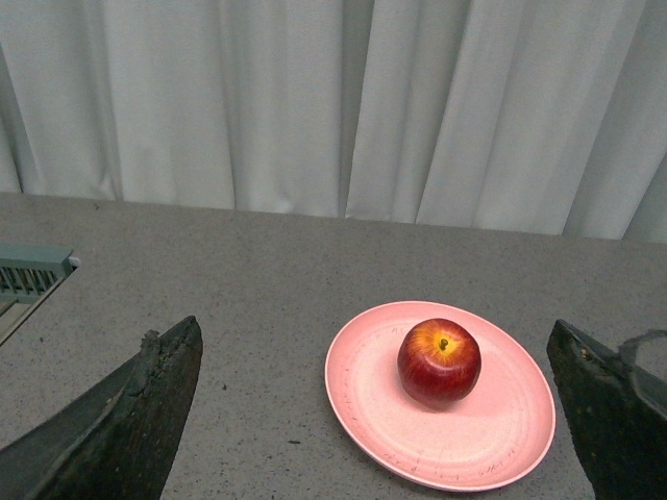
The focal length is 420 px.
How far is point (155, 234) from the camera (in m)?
0.668
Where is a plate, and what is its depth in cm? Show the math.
Location: (511, 439)
Edge pixels: (332, 343), (547, 450)
Size in the image = sqrt((547 - 332)**2 + (450 - 343)**2) = 240 px
Real size ~ 22.2 cm
Distance = focal length * real size / size in the image = 420 * 22.2 / 240 = 38.9 cm
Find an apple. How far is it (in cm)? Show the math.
Location: (438, 360)
Edge pixels: (408, 332), (468, 393)
Size in the image = sqrt((468 - 408)**2 + (393 - 332)**2) = 86 px
Real size ~ 7.6 cm
Distance = focal length * real size / size in the image = 420 * 7.6 / 86 = 37.1 cm
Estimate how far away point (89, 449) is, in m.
0.061
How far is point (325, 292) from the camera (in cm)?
56.8
